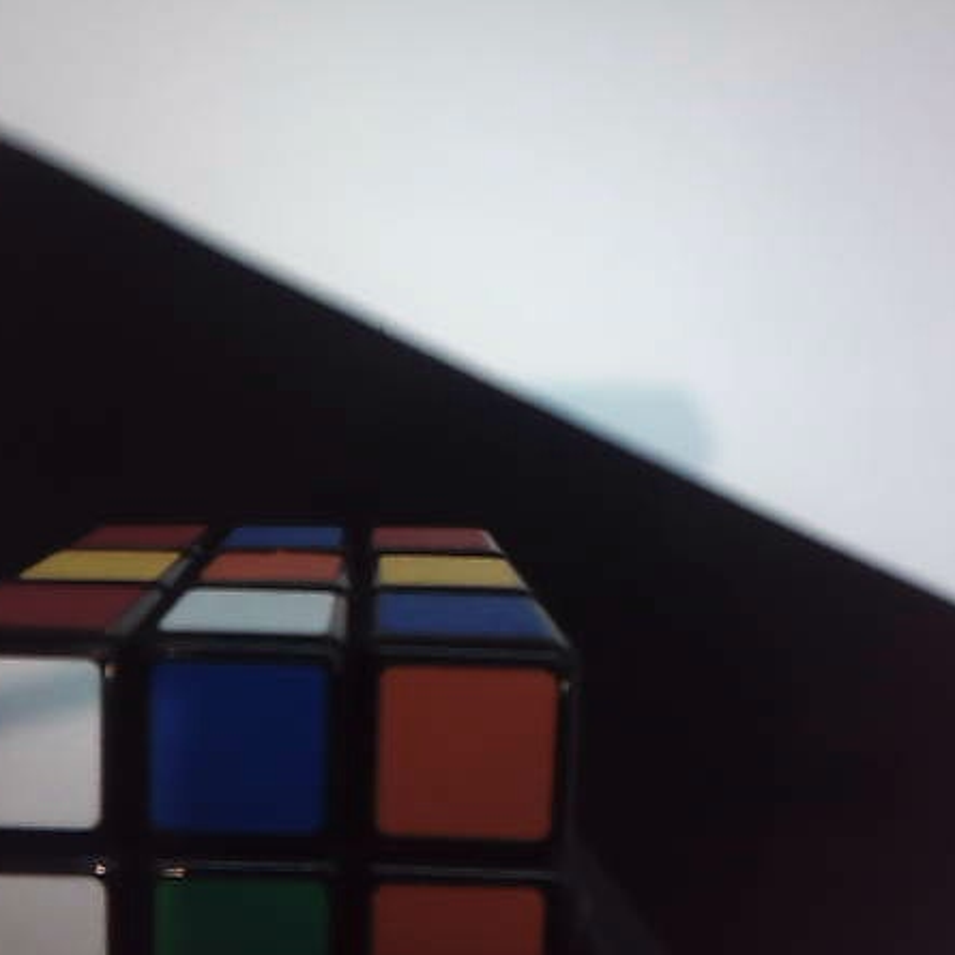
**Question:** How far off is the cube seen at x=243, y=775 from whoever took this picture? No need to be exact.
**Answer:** 8 cm

